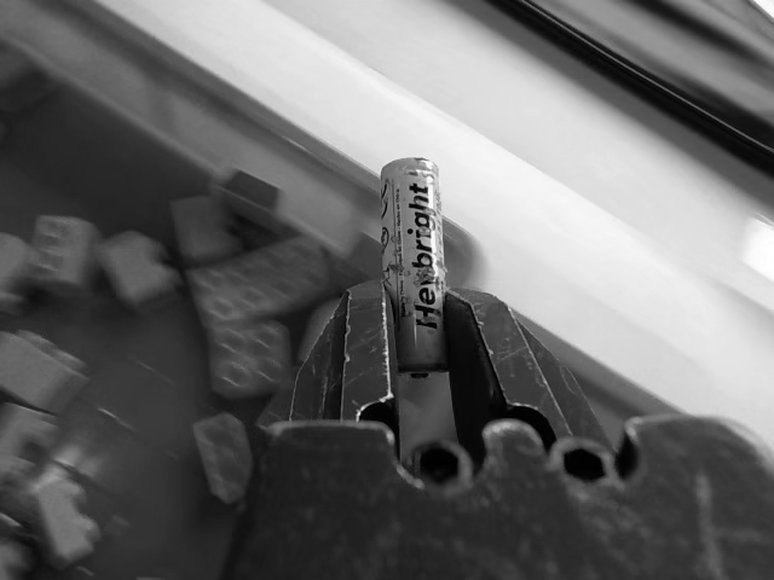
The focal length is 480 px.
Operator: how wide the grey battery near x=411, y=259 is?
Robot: Approx. 14 mm
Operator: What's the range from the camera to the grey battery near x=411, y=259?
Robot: Approx. 112 mm
